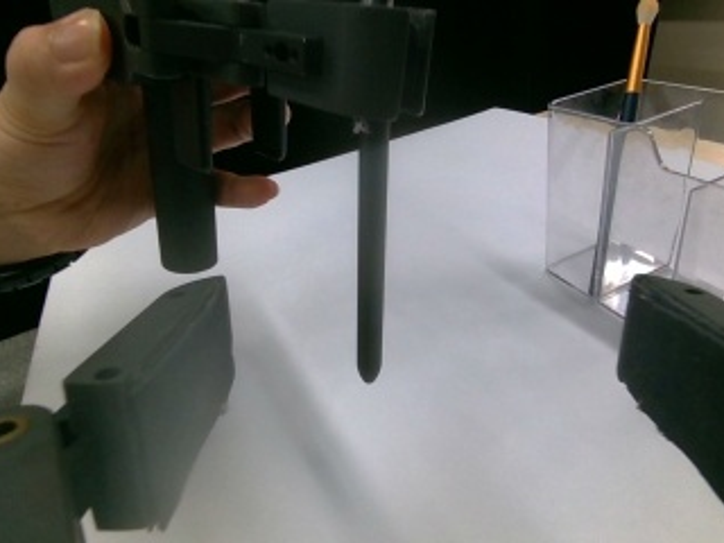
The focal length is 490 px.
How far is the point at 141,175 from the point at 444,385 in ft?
0.557

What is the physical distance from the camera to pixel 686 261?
7.89 inches

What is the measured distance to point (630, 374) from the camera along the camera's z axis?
0.092m

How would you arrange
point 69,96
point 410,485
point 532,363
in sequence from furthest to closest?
point 532,363
point 410,485
point 69,96

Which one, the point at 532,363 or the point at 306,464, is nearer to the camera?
the point at 306,464

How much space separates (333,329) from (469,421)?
0.332ft

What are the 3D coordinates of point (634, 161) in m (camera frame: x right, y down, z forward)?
(0.118, -0.048, 0.207)

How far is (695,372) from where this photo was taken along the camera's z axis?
0.075 meters

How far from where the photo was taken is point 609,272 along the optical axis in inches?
9.64

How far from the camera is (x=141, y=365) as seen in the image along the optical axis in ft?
0.230

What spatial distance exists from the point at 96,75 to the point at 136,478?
0.135 m

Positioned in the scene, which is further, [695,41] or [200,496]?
[695,41]

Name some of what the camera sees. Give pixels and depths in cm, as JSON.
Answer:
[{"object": "brush", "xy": [636, 64], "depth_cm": 25.0}]

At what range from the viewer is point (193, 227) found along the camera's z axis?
206 millimetres

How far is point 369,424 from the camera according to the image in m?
0.221

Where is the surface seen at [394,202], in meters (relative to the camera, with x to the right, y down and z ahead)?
(0.028, -0.058, 0.414)

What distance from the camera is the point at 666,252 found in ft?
0.683

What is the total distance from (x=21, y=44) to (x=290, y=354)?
0.583ft
